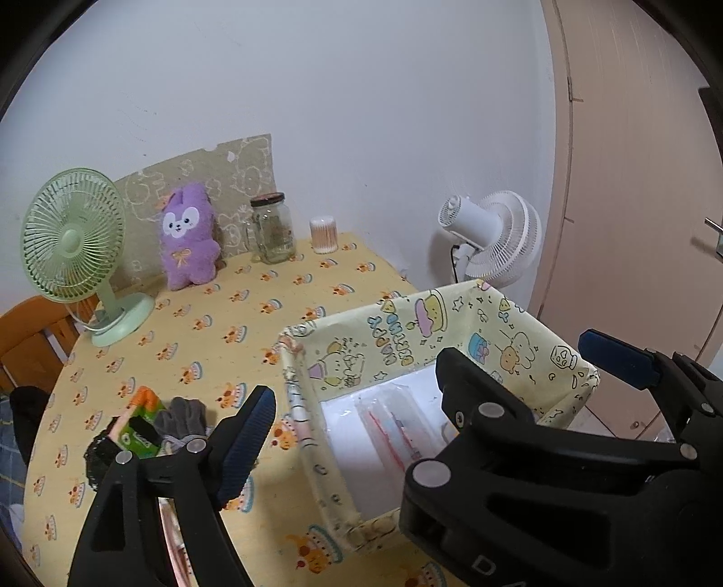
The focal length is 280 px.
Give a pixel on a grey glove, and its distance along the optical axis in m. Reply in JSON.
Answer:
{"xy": [183, 418], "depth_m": 0.197}

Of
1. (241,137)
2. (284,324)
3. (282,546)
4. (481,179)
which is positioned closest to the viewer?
(282,546)

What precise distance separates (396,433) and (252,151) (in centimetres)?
62.2

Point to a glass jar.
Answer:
(271, 228)

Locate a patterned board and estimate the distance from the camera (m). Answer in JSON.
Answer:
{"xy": [235, 172], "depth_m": 0.523}

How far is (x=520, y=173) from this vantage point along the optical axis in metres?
0.82

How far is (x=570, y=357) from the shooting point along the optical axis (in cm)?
16.5

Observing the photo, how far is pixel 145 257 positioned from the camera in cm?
51.7

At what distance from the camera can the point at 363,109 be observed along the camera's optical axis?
0.55 metres

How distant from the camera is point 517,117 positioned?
2.236ft

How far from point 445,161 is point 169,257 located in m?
0.76

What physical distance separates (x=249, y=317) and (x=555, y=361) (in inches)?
15.50

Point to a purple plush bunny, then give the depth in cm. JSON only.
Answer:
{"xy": [188, 237], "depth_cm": 46.3}

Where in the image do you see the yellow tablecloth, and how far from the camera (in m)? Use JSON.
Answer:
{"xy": [217, 325], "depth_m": 0.386}

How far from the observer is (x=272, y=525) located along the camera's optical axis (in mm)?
163

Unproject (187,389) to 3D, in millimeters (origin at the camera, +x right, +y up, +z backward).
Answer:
(-215, -88, -281)

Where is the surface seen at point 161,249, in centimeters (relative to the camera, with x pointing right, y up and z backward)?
(-49.2, 16.1, -53.0)

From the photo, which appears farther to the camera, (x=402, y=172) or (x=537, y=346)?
(x=402, y=172)

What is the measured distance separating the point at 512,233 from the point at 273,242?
0.57 m

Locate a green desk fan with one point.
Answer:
(75, 244)

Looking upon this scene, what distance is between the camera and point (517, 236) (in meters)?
0.59

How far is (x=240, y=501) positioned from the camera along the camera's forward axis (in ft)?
0.58

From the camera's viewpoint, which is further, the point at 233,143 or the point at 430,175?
the point at 430,175
